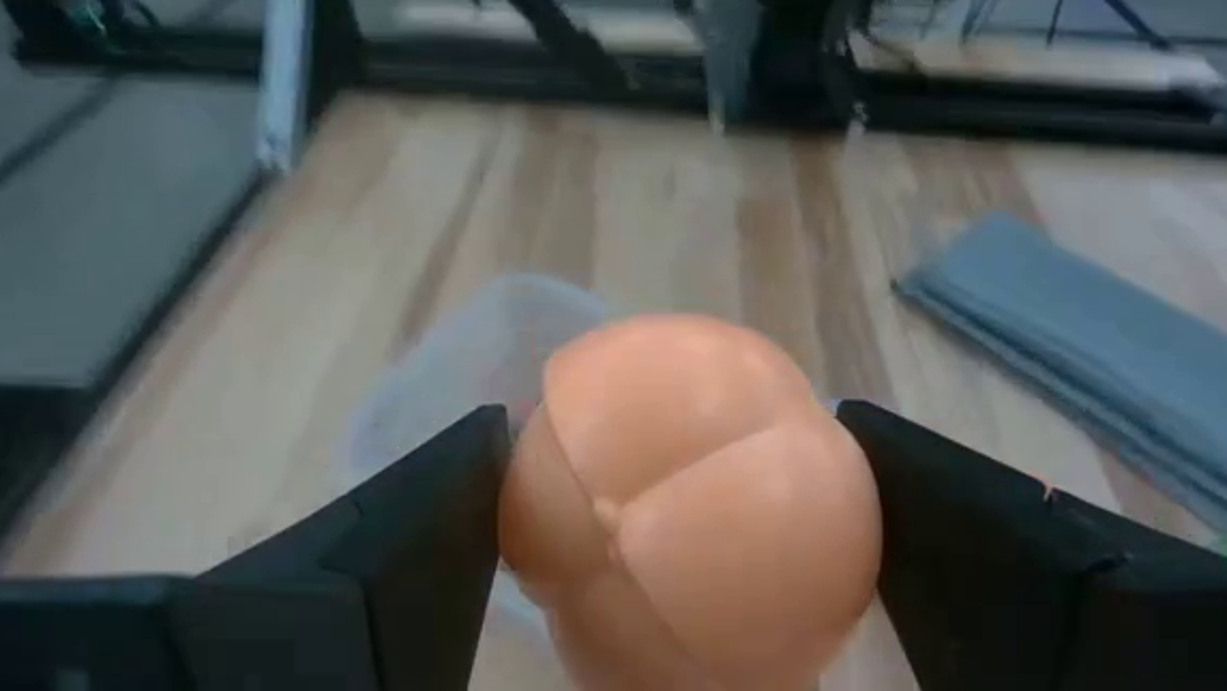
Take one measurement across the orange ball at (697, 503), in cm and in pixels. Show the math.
Actual span ≈ 4.8 cm
Endpoints: (500, 503), (876, 503)
Apparent span = 876 - 500 = 376 px
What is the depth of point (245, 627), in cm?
4.3
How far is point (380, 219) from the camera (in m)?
0.458
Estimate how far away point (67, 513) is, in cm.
30.8
